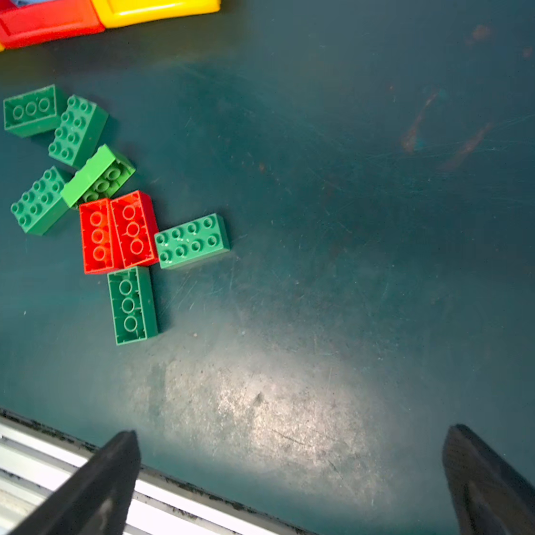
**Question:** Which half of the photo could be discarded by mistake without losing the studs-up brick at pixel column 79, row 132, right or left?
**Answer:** right

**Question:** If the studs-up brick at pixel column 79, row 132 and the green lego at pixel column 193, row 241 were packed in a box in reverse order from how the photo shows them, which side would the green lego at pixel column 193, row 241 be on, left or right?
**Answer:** left

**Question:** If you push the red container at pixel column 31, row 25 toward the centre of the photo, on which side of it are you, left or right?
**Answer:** left

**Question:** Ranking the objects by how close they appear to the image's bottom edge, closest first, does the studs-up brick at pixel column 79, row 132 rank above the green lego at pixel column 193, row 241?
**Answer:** no

